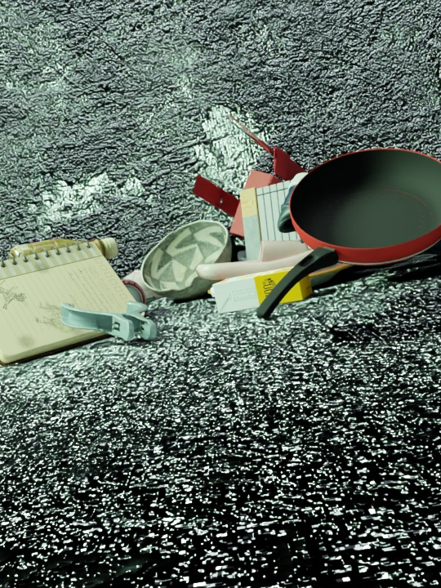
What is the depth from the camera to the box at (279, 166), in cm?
148.8
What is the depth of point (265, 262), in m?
1.15
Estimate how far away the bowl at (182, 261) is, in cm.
135.7
